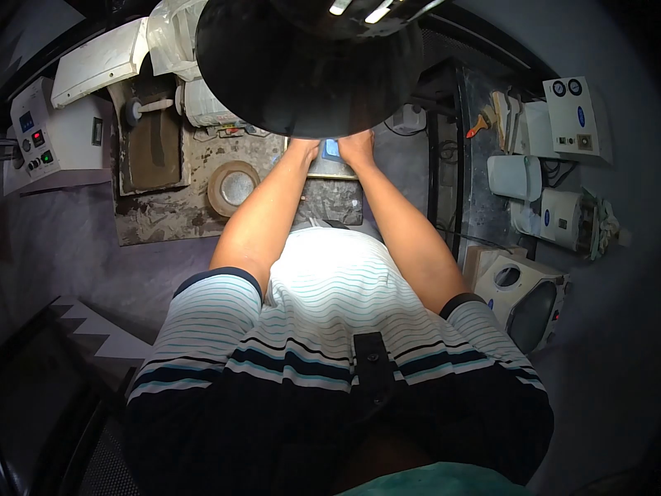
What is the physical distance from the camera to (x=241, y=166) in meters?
0.524

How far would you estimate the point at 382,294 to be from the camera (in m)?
0.317

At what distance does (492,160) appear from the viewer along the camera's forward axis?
71.3cm

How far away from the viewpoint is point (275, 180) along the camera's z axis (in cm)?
40.9

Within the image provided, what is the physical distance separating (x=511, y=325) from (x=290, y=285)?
2.245 ft

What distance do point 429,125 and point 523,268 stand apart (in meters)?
0.974

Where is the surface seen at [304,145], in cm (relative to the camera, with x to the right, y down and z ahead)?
(-4.8, -20.0, 46.5)

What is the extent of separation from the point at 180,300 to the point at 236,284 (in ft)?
0.244

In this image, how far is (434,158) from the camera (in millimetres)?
1312

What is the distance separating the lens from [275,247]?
0.395 metres

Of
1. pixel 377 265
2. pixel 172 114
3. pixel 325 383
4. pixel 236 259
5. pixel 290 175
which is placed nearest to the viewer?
pixel 325 383

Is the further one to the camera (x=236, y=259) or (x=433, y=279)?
(x=433, y=279)

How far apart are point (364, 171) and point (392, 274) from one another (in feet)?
0.716

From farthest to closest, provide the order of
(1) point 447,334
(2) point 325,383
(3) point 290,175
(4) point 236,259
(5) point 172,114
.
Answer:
(5) point 172,114, (3) point 290,175, (4) point 236,259, (1) point 447,334, (2) point 325,383

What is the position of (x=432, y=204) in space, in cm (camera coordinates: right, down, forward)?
(58.6, -25.3, 136.6)

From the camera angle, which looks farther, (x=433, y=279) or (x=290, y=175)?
(x=290, y=175)

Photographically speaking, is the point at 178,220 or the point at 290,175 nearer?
the point at 290,175

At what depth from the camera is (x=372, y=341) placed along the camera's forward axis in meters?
0.248

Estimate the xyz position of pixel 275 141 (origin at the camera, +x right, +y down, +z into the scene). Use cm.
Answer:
(-13.3, -26.9, 58.5)

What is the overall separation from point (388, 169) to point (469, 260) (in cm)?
79.7

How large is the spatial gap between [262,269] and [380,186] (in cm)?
25.9

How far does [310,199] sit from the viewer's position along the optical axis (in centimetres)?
64.6

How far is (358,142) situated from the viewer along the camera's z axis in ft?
1.550
